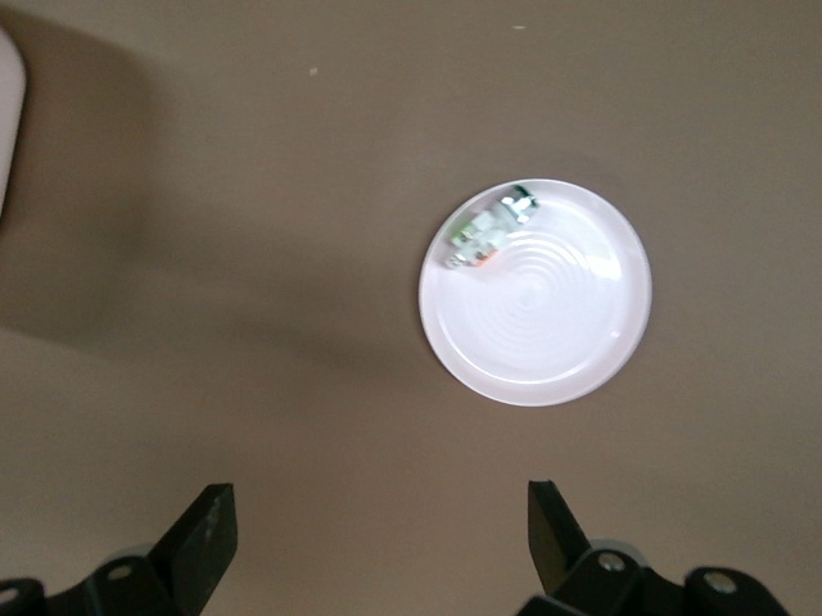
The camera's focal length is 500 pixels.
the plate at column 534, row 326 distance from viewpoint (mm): 416
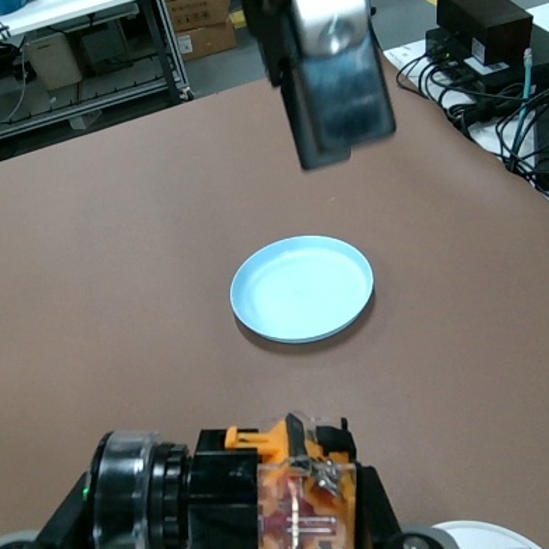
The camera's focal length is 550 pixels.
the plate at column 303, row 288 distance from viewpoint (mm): 717
